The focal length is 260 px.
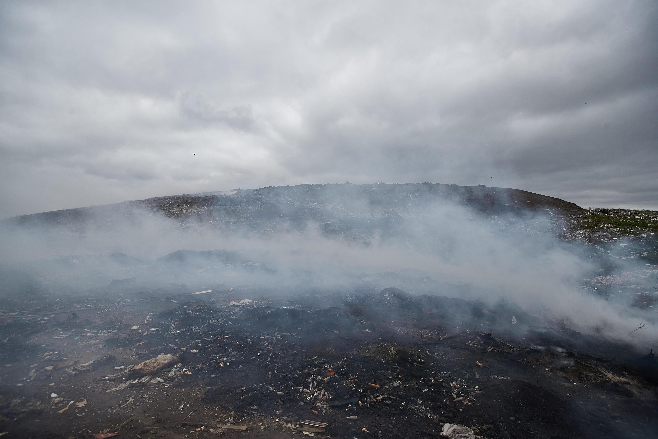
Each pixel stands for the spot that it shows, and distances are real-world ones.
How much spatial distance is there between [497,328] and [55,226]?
29.0 m

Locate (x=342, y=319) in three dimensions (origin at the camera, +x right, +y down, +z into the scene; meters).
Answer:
(0.36, 2.78, 7.22)

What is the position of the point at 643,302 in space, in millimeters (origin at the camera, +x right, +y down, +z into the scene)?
(9868, 2614, 8148)

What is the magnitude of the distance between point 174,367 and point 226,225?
15.3m

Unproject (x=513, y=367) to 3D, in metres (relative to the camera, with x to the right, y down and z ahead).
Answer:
(3.73, 2.98, 5.24)

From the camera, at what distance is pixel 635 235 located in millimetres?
12938

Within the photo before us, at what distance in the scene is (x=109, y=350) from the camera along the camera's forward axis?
5570 mm

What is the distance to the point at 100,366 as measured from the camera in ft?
16.2

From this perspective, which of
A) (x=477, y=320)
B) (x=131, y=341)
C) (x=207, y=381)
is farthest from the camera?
(x=477, y=320)

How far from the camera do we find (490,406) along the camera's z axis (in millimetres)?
4086

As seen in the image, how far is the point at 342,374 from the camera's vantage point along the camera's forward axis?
188 inches

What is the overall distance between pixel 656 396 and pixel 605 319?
3.93 m

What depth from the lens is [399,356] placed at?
537 cm

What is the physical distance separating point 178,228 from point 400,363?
18762 millimetres

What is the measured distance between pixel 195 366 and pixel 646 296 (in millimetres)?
13442

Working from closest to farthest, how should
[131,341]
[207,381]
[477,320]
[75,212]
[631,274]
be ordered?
[207,381] < [131,341] < [477,320] < [631,274] < [75,212]

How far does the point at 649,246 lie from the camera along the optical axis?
11562 mm

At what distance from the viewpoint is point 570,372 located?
5.06m

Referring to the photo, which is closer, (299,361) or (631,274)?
(299,361)

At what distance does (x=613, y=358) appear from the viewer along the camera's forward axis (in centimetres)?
554

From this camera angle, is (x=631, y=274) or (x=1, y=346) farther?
(x=631, y=274)

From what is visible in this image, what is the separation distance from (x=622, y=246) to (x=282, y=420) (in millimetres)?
17057

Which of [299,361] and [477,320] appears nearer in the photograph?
[299,361]
